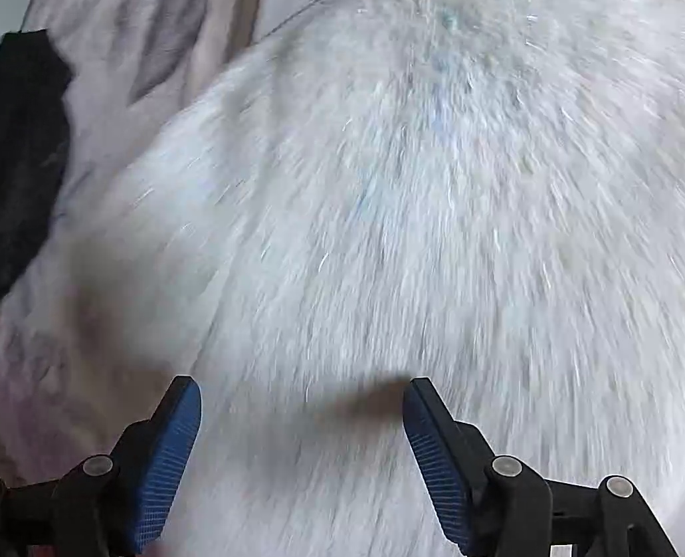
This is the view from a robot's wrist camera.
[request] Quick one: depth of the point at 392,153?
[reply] 14.2 cm
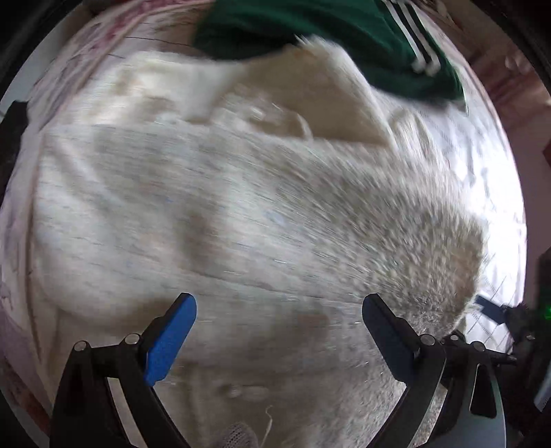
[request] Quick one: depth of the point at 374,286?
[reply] 14.5 cm
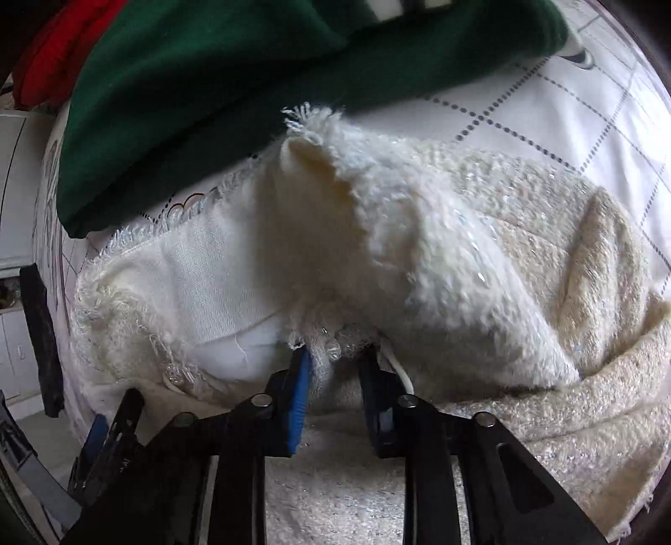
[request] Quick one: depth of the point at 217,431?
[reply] 6.2 cm
